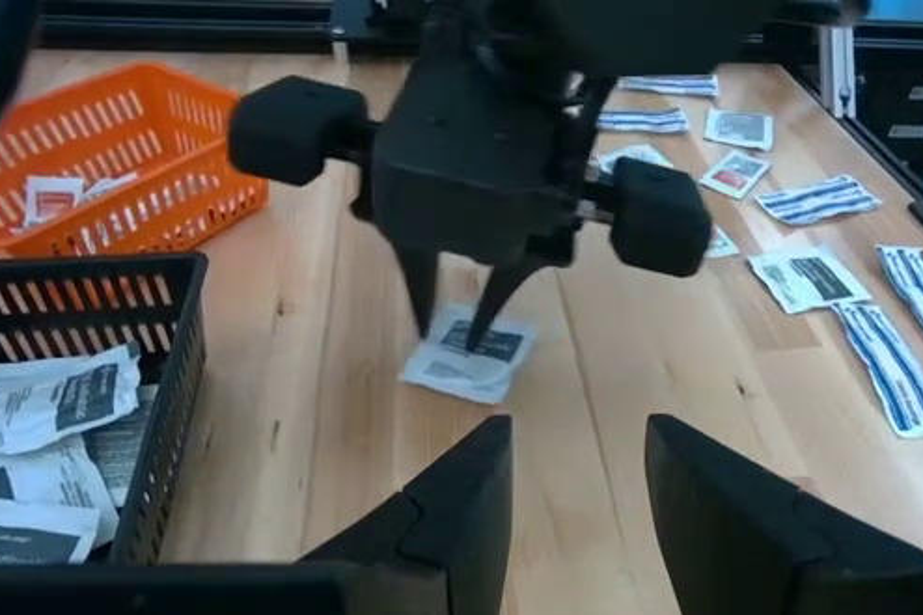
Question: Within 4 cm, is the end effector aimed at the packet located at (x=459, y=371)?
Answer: No.

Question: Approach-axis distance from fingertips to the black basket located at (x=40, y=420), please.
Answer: 11.2 cm.

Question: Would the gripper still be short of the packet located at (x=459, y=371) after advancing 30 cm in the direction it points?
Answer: No.

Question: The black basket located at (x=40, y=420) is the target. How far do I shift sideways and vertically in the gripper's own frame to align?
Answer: Left 20.2 cm; down 5.4 cm.

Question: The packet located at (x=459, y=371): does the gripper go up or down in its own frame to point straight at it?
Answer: Down.

